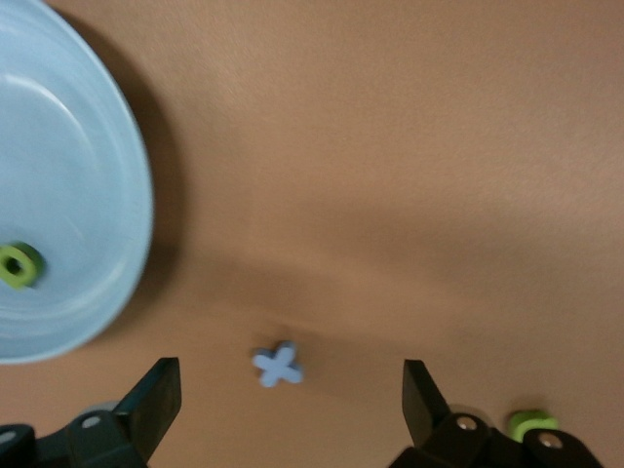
To centre the blue plate at pixel (68, 175) in the next shot, should the wrist yaw right or left?
a. left
b. right
a. left
To centre the blue plate at pixel (68, 175) in the photo, should the camera be panned left or right?
a. right
b. left
b. left
